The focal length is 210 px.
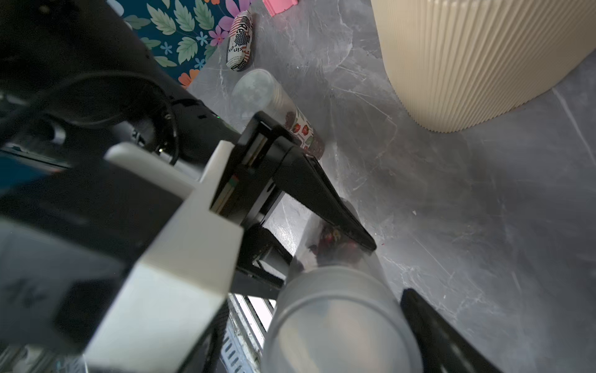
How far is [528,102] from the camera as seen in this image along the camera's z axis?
0.278 m

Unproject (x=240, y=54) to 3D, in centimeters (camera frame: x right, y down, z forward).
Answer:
(-16.3, -28.5, 50.1)

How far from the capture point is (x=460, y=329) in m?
0.244

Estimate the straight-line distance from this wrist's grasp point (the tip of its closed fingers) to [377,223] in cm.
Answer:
24.0

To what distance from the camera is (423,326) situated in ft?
0.242

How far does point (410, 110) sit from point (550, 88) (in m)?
0.170

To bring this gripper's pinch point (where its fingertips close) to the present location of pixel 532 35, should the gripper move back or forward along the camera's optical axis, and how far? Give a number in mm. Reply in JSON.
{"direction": "forward", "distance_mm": 54}

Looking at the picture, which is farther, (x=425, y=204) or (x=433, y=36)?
(x=425, y=204)

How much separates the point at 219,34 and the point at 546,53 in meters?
0.749

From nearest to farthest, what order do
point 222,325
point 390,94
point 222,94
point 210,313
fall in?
point 210,313, point 222,325, point 390,94, point 222,94

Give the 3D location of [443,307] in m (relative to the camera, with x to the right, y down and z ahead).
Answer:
(0.167, 0.144, 0.255)

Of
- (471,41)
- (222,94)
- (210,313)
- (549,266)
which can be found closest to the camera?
(210,313)

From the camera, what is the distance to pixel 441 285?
26.2cm

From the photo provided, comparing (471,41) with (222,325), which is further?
(471,41)

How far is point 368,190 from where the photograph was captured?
33.0cm

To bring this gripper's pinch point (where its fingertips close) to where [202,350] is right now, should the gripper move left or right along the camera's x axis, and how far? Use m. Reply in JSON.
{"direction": "left", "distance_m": 0.035}

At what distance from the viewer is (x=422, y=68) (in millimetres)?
215

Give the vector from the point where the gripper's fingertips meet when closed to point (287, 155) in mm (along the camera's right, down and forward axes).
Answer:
(-12, -65, 24)

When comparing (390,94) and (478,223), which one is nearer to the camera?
(478,223)

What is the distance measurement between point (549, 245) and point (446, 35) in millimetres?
251

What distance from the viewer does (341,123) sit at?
382mm

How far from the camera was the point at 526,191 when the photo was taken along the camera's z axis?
25.5 centimetres

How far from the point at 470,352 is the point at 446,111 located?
0.259 meters

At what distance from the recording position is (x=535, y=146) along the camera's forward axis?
0.864ft

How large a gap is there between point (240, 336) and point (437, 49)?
440mm

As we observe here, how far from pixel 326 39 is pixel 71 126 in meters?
0.469

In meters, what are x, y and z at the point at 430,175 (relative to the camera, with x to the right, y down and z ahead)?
(0.177, -0.008, 0.301)
